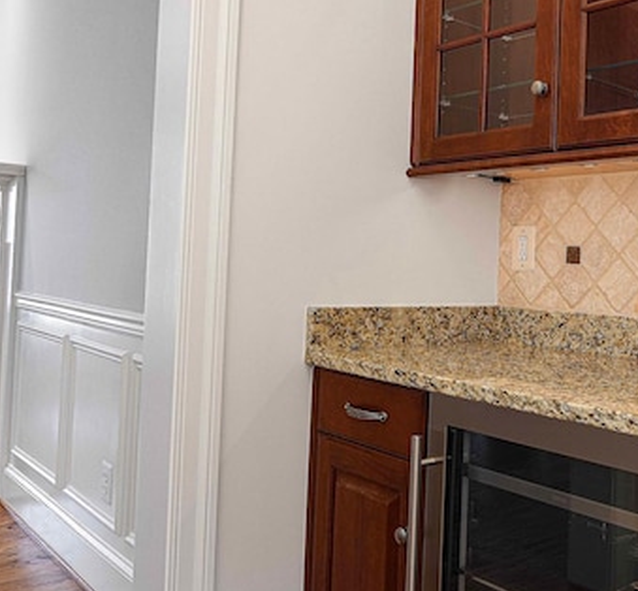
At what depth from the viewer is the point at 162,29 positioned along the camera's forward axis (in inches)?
68.7

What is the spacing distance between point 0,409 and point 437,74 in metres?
2.71

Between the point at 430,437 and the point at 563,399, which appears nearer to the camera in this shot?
the point at 563,399

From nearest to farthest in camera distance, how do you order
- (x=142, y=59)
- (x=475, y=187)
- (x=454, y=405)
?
(x=454, y=405) → (x=475, y=187) → (x=142, y=59)

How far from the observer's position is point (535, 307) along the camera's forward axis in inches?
82.1

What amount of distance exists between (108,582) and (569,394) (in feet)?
6.32

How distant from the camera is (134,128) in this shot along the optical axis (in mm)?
2578

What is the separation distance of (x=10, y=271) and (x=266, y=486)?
231 cm

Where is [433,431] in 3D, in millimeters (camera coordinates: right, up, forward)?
(225, -262, 1512)

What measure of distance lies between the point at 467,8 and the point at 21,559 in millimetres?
2534

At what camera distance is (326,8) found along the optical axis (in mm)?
1823

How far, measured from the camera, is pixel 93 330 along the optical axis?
113 inches

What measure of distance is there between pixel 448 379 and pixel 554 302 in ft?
2.34

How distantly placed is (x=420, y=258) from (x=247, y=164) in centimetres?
55

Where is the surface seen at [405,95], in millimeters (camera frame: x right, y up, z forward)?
(225, 518, 1979)

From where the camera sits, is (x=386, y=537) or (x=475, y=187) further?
(x=475, y=187)

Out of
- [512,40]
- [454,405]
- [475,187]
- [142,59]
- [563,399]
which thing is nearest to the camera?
[563,399]

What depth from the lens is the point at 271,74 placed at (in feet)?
5.74

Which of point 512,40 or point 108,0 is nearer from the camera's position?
point 512,40

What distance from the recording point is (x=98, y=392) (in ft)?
9.32

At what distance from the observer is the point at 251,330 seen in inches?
69.0

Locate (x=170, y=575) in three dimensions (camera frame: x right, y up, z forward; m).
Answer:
(-0.30, -0.57, 1.69)

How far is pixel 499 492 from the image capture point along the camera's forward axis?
142 cm
